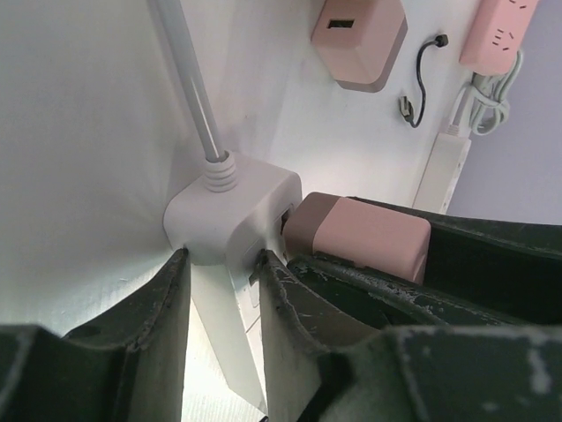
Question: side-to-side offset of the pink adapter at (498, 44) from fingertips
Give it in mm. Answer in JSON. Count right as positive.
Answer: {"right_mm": 278}

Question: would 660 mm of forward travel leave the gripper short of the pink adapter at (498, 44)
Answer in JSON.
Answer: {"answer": false}

